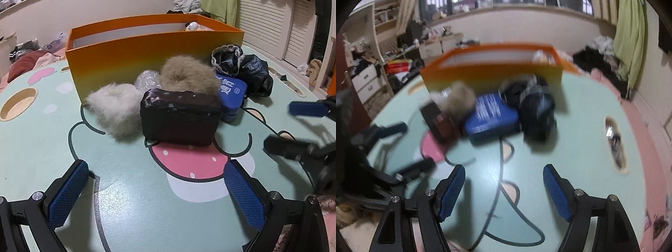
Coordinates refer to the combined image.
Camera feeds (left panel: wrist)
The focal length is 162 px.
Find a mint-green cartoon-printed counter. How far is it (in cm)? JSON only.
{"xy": [25, 149], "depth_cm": 12.6}
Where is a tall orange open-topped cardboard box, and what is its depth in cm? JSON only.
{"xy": [151, 50], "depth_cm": 15.4}
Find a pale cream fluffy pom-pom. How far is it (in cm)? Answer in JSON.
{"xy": [114, 107], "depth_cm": 12.9}
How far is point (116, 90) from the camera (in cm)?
14.4
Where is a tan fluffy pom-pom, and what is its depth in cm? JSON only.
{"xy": [190, 76], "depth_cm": 13.4}
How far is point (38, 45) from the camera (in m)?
1.082
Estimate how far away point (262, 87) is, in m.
0.165
